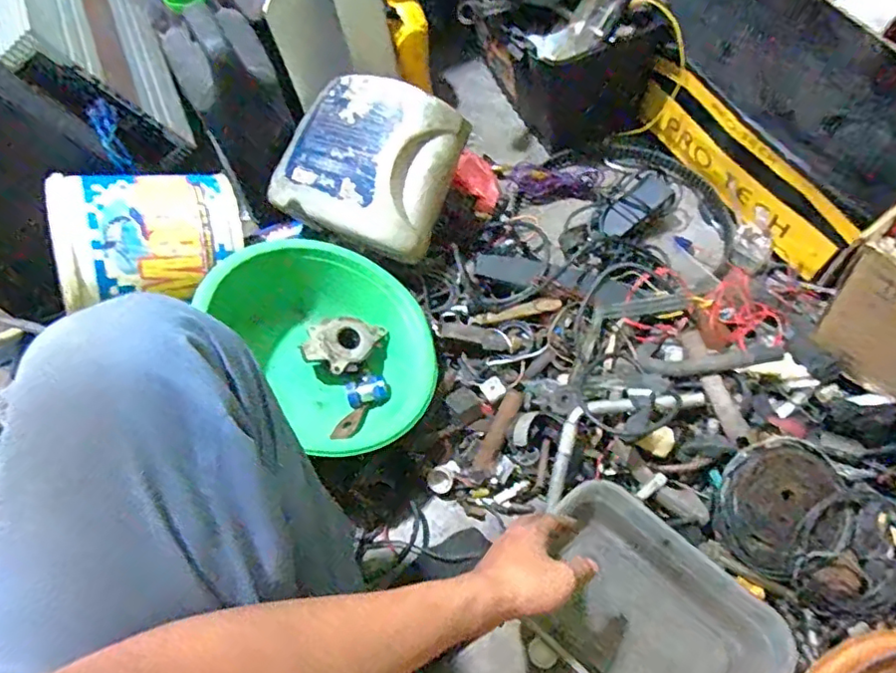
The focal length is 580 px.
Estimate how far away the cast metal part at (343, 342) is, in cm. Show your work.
Endpoints: (301, 345), (378, 344)
Real size: about 9.8 cm
Size in the image = sqrt((378 - 301)^2 + (345 - 344)^2) = 77 px
Depth = focal length * real size / size in the image = 580 * 9.8 / 77 = 73.8 cm
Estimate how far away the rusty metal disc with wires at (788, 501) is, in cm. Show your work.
Endpoints: (725, 549), (830, 461)
Real size: about 14.1 cm
Size in the image = sqrt((830 - 725)^2 + (549 - 461)^2) = 137 px
Depth = focal length * real size / size in the image = 580 * 14.1 / 137 = 59.7 cm
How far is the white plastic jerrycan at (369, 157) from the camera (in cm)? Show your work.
Endpoints: (295, 130), (447, 194)
Real size: about 21.8 cm
Size in the image = sqrt((447 - 295)^2 + (194 - 130)^2) = 165 px
Depth = focal length * real size / size in the image = 580 * 21.8 / 165 = 76.6 cm
